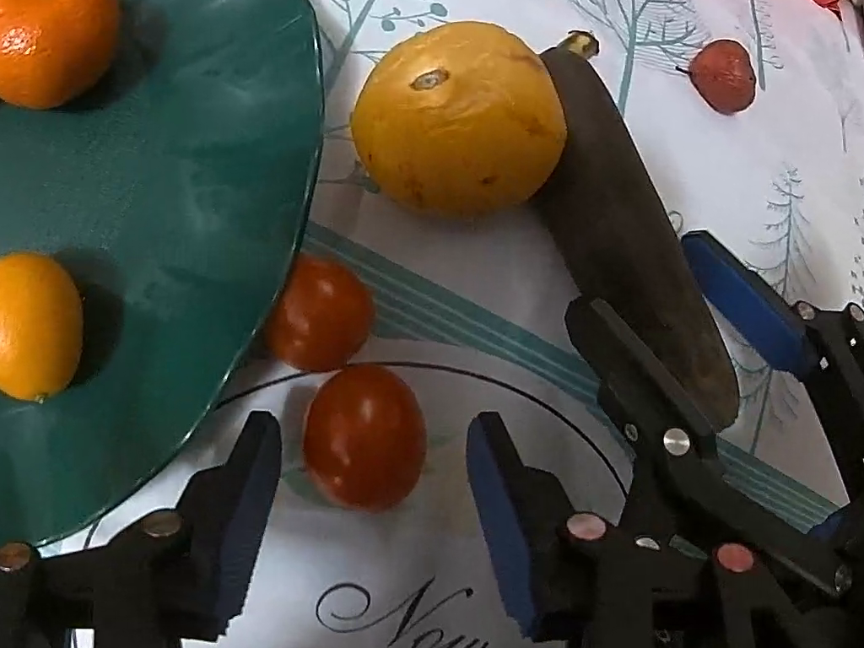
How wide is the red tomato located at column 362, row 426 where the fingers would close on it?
around 29 millimeters
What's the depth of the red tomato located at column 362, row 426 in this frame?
around 115 millimeters
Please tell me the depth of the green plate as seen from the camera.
around 135 millimeters
